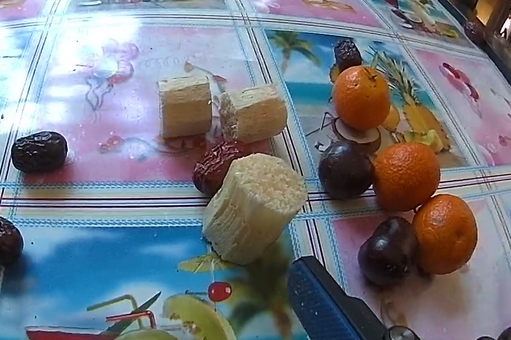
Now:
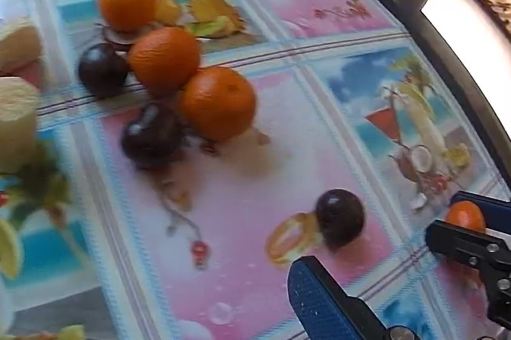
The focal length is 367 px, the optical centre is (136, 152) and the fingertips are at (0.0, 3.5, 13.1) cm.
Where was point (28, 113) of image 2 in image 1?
[298, 207]
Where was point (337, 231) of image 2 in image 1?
out of view
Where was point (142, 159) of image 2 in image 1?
[378, 276]
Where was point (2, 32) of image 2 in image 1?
[248, 98]
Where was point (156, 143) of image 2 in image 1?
[399, 262]
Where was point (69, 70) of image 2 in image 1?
[300, 157]
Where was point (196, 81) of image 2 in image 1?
[434, 205]
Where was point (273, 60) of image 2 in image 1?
[473, 185]
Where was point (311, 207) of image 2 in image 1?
out of view
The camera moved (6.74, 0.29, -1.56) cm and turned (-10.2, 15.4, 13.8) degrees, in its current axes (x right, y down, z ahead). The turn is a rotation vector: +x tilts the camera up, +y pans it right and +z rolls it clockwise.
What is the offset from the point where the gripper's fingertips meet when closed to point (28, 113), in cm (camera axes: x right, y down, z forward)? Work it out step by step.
In image 1: (298, 207)
Lens distortion: too large to triangulate
Depth ~ 14.4 cm
Right of the camera ~ -4.4 cm
Down from the camera ~ -1.6 cm
Offset = (right, down, depth) - fingertips = (-4.4, -1.6, 14.4) - (0.0, 3.5, 13.1) = (-4.4, -5.1, 1.3) cm
Between the fingers? no
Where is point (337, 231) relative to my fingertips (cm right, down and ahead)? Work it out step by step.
In image 1: out of view, so can't triangulate
Depth ~ 14.3 cm
Right of the camera ~ 9.0 cm
Down from the camera ~ 3.5 cm
Offset = (right, down, depth) - fingertips = (9.0, 3.5, 14.3) - (0.0, 3.5, 13.1) = (9.0, 0.0, 1.2) cm
Between the fingers? no
